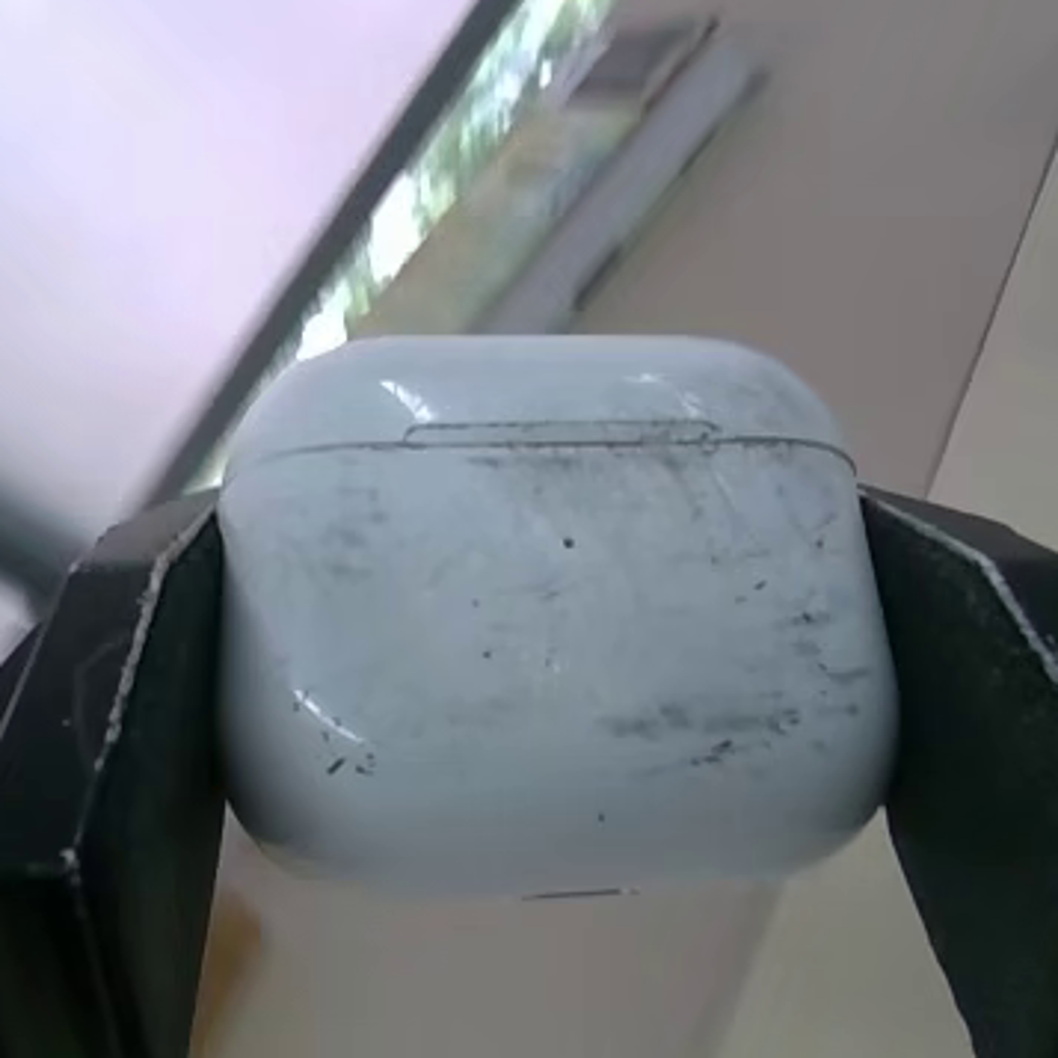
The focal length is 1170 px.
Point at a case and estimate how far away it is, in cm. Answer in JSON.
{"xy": [555, 603], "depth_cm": 8.2}
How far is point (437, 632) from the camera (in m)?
0.081
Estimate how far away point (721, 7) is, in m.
0.569
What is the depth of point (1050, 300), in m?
0.284
